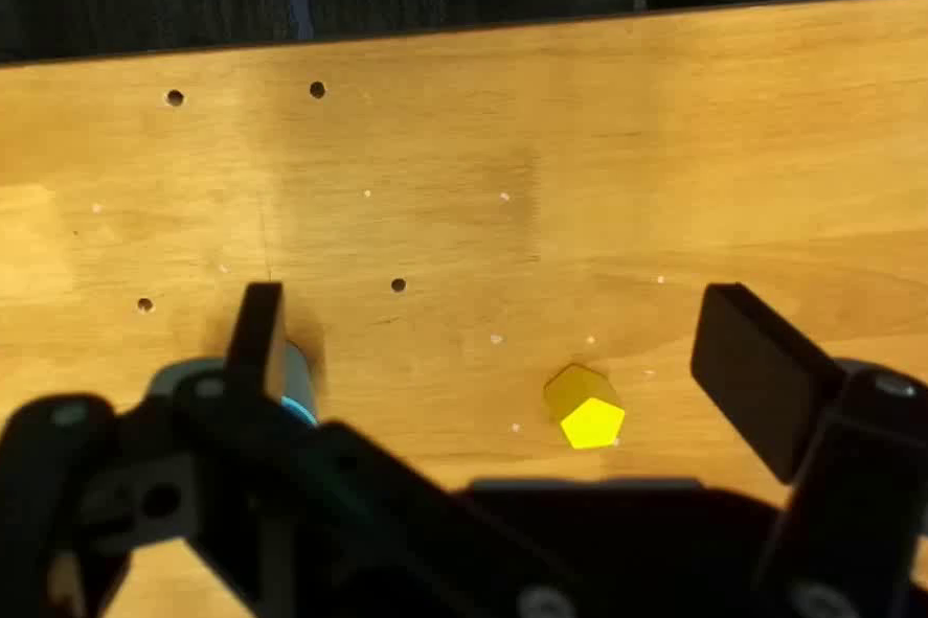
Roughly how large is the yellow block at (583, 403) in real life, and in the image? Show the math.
Real span ≈ 5.7 cm
Opposite edges: (561, 371), (611, 443)
Span in pixels = √((611 - 561)² + (443 - 371)²) = 88 px
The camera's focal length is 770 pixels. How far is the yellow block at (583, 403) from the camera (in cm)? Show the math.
Distance from the camera = focal length · real span / span in pixels = 770 · 5.7 / 88 = 49.9 cm
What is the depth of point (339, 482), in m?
0.087
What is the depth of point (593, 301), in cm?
50.2
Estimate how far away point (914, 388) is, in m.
0.115
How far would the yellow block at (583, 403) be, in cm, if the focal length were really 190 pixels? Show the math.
Distance from the camera = focal length · real span / span in pixels = 190 · 5.7 / 88 = 12.3 cm
